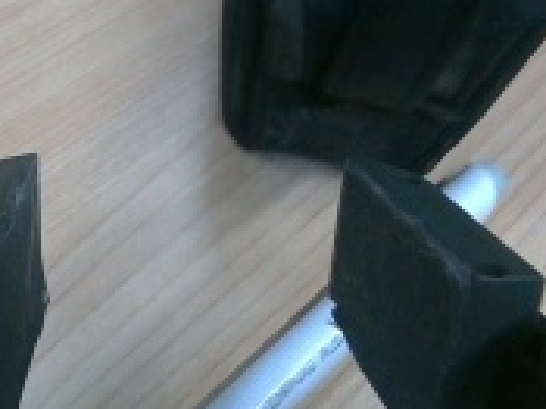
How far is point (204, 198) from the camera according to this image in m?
0.182

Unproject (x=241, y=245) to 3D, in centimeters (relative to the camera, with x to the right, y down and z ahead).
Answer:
(-0.9, 1.0, 17.7)

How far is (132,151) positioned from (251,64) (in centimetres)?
4.6

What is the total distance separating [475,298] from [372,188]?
0.025 metres

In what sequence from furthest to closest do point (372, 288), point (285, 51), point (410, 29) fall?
point (285, 51)
point (410, 29)
point (372, 288)

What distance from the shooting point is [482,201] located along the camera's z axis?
7.18 inches

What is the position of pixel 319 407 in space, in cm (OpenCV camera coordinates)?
(1.0, 4.6, 15.9)

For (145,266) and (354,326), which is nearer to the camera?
(354,326)

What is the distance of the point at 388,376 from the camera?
9.4 centimetres

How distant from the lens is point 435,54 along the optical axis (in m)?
0.133

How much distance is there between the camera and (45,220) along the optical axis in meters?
0.171

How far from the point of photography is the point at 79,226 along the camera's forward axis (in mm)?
172

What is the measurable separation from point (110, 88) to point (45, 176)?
0.115 feet

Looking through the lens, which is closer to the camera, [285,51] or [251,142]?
[285,51]

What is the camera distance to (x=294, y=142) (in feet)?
0.591

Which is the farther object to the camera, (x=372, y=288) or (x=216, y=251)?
(x=216, y=251)

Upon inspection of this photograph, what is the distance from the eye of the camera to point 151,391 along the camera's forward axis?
154 mm

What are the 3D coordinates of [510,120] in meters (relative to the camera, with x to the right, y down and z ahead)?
(0.065, -0.024, 0.210)

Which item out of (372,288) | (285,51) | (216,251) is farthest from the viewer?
(216,251)

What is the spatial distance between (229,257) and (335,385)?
3.9cm

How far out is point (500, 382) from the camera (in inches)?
3.22

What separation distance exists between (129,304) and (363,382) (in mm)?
57
